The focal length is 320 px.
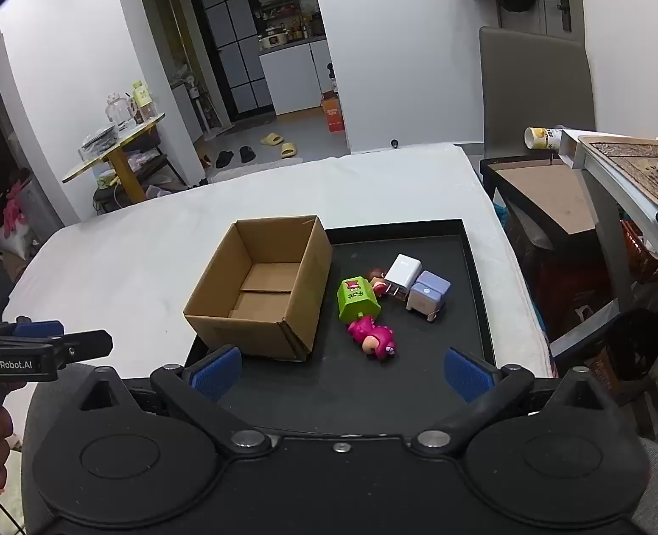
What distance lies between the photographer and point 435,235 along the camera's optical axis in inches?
20.92

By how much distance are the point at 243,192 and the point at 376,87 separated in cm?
111.7

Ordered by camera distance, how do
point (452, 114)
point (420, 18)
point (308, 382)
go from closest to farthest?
point (308, 382) → point (420, 18) → point (452, 114)

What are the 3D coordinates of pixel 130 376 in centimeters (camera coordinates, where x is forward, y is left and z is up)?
(45.8, 35.6, -19.1)

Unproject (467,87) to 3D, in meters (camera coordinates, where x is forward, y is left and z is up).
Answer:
(1.409, -0.746, 0.989)

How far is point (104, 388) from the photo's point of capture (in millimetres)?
72

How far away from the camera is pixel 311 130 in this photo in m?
2.440

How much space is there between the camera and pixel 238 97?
124.19 inches

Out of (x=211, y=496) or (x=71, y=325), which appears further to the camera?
(x=71, y=325)

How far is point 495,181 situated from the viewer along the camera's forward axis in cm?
64.1

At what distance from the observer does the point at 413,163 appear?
758 millimetres

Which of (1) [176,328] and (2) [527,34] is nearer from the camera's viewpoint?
(1) [176,328]

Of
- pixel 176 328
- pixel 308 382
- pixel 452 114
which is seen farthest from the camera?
pixel 452 114

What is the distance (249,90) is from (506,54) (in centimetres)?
314.6

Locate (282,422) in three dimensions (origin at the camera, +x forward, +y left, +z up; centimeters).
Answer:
(35.8, 5.9, -19.2)

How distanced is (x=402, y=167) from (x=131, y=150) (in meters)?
1.793

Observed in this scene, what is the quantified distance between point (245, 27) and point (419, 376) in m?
3.592

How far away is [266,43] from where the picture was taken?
232.8cm

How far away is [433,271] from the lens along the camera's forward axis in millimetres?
482

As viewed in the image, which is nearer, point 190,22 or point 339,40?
point 339,40

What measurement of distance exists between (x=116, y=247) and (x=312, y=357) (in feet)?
2.596

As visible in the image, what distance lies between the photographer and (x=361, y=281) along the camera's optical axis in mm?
441

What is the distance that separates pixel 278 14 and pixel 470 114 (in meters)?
2.297
